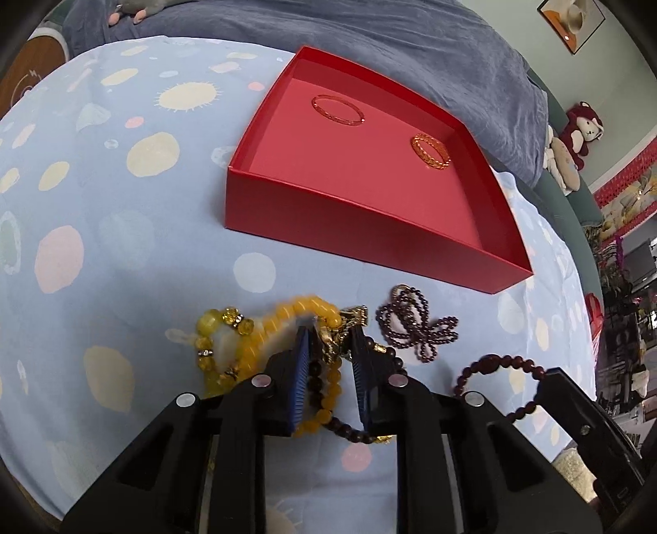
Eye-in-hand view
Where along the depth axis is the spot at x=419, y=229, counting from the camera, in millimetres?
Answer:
129 millimetres
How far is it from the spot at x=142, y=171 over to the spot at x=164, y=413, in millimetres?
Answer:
155 millimetres
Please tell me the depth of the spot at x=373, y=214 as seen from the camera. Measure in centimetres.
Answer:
12.0 centimetres
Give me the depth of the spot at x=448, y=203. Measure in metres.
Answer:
0.242 metres
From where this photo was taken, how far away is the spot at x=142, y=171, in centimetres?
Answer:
13.1 centimetres
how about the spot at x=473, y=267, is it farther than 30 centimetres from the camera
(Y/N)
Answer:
N
